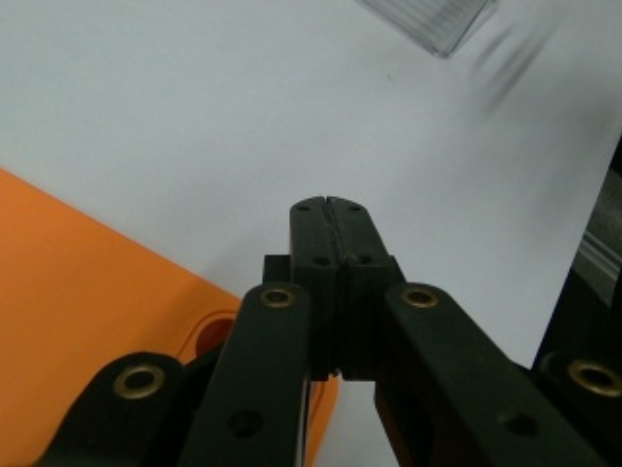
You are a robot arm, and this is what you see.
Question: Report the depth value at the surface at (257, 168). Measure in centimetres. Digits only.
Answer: 17

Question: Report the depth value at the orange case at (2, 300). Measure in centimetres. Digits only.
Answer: 11

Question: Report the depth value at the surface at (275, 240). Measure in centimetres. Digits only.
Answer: 16

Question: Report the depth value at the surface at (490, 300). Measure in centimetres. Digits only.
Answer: 17

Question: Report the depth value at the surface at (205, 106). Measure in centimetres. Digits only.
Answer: 18

